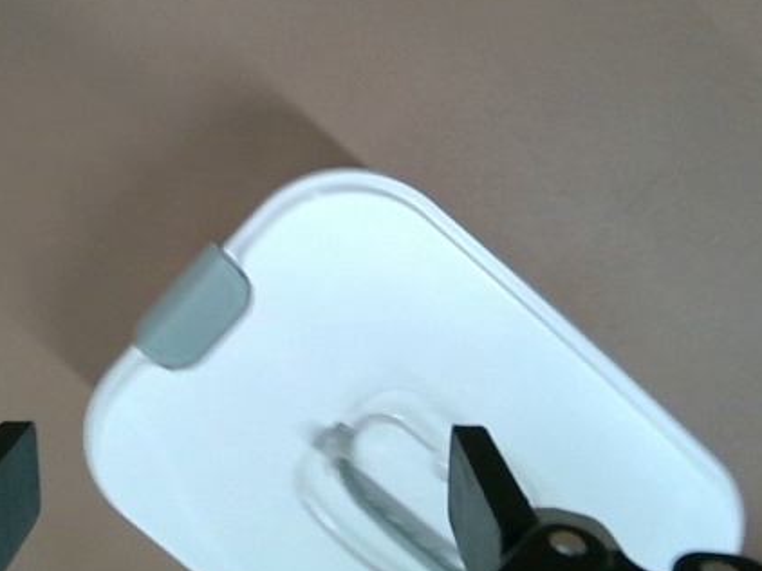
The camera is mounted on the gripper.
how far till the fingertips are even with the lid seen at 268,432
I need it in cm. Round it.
I'd say 19 cm.

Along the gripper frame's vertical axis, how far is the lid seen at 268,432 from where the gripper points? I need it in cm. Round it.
It's 8 cm down.

